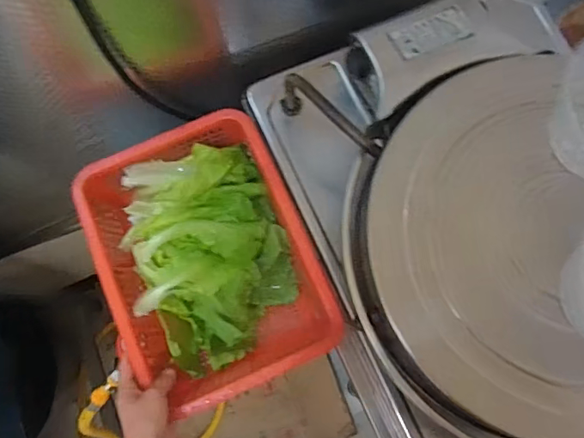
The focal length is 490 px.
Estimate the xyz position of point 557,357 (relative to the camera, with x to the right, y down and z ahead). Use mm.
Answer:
(261, 136, 484)

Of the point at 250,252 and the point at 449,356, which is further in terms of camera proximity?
the point at 250,252

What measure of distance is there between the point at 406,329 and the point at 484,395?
3.91 inches

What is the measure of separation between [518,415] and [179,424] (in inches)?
37.29

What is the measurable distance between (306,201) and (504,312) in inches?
10.51

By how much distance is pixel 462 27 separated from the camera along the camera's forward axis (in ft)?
1.960

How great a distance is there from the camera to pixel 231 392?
59.2cm

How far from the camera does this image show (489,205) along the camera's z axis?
503 mm

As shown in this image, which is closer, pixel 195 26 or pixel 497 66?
pixel 497 66

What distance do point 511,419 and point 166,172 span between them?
1.659ft

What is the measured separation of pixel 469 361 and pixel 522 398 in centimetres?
6.2

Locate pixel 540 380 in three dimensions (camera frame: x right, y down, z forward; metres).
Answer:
(0.243, 0.158, 0.482)

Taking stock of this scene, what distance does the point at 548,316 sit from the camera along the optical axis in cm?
48.9

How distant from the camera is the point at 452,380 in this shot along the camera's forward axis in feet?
1.576

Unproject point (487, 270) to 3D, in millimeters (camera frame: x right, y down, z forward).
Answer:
(197, 52, 497)

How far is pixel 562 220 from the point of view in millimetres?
485

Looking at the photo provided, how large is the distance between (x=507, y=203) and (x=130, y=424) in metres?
0.470

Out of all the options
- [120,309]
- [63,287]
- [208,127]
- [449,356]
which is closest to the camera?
[449,356]

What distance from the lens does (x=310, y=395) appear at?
123.0cm

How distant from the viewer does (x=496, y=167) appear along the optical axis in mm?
507

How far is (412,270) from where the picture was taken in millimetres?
498

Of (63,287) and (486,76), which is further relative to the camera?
(63,287)

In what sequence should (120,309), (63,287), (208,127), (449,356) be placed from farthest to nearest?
(63,287), (208,127), (120,309), (449,356)
